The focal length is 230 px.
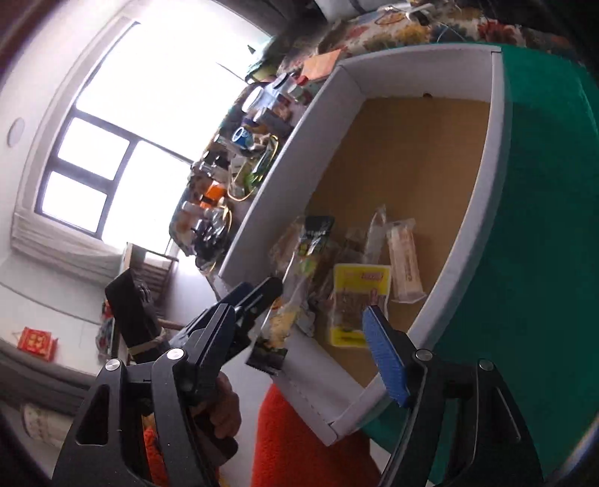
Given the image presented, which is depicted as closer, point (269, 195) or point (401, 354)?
point (401, 354)

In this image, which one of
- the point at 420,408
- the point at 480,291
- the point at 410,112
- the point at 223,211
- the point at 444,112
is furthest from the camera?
the point at 223,211

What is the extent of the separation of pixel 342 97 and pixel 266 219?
28.4 centimetres

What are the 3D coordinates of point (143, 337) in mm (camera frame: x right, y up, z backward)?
(-128, -75, -153)

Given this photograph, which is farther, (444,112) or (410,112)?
(410,112)

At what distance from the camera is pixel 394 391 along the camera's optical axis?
69 mm

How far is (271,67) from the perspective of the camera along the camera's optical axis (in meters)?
1.103

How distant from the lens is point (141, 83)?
1.803m

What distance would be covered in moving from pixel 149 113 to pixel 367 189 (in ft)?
10.274

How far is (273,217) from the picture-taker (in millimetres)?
407

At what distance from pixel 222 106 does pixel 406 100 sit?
2987 millimetres

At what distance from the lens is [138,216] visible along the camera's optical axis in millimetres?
2599

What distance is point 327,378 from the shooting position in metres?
0.241

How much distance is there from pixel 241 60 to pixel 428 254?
3234 mm

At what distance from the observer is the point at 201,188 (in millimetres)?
1201

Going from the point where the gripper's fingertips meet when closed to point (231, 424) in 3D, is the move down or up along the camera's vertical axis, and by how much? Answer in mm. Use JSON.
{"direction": "down", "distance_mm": 145}

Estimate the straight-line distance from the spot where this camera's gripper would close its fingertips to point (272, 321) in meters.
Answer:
0.126

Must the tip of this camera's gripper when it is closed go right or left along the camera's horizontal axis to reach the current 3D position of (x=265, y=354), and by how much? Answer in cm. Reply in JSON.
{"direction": "left", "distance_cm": 3.5}

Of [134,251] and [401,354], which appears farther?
[134,251]

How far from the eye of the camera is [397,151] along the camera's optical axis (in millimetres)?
295

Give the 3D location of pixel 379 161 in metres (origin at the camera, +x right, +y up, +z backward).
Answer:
(0.124, 0.130, -0.315)

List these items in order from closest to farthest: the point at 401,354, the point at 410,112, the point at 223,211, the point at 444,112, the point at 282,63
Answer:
the point at 401,354 → the point at 444,112 → the point at 410,112 → the point at 223,211 → the point at 282,63

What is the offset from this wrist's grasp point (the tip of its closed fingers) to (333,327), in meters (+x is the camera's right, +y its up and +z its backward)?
(0.044, -0.058, -0.136)

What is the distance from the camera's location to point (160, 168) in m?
2.586

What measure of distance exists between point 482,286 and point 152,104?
10.896 feet

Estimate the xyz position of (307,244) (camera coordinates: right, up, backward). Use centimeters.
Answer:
(1.3, 0.4, -28.1)

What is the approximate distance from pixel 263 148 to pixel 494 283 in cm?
67.9
